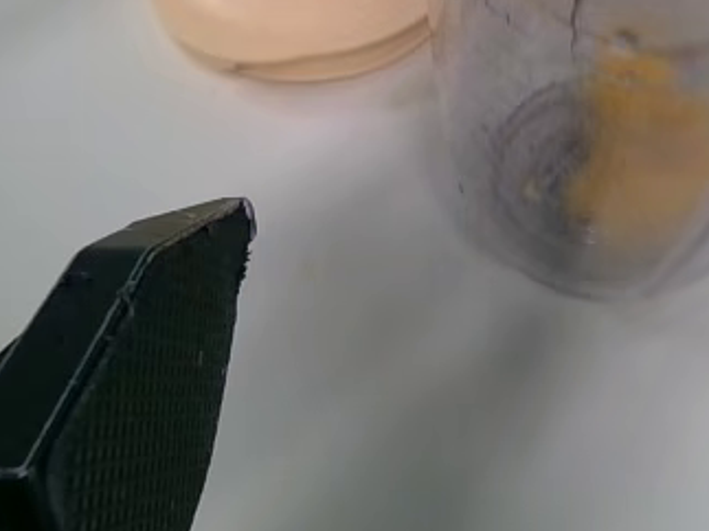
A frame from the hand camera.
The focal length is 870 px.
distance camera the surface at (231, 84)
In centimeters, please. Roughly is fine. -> 32
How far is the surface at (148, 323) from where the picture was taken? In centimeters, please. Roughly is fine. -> 8
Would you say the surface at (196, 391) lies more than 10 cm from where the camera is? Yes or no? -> no
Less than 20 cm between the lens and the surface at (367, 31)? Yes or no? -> no
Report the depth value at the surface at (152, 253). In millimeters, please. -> 79
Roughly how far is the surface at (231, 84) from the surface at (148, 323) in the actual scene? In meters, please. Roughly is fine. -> 0.26
